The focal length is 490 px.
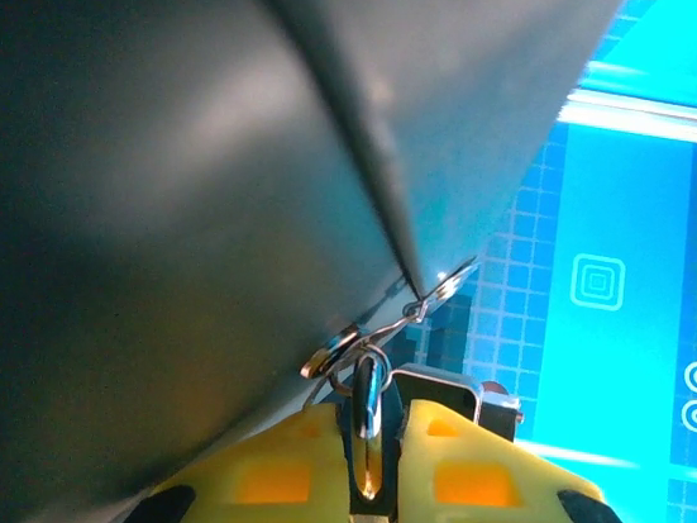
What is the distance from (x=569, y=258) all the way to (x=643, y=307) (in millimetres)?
124

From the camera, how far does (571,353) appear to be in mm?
688

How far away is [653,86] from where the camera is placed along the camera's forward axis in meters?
0.668

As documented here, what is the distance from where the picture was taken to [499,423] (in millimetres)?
215

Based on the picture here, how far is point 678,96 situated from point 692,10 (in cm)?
19.6

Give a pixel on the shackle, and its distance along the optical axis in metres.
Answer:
(367, 410), 0.075 metres

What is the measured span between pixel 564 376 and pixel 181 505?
0.717 metres

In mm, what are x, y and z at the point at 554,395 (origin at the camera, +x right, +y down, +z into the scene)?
(290, 188, 681)

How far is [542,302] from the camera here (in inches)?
27.53

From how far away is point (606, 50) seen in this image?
0.609 meters

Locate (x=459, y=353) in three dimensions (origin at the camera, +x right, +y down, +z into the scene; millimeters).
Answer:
(158, 130, 695)

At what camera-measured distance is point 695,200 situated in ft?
2.318

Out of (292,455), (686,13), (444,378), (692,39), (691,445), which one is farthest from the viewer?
(691,445)

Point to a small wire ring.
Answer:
(387, 364)

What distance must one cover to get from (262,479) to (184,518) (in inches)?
0.53

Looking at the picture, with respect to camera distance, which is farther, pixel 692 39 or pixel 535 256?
pixel 535 256

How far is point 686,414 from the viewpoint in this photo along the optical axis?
2.183ft

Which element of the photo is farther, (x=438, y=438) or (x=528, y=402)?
(x=528, y=402)

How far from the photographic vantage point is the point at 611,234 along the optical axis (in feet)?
2.318
